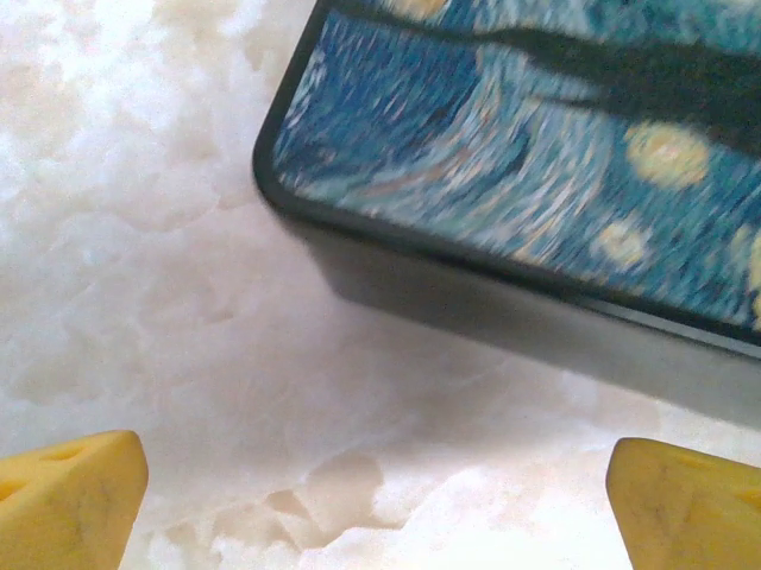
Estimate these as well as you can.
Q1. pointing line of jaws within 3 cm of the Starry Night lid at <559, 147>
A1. nope

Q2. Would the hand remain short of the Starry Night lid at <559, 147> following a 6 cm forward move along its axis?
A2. nope

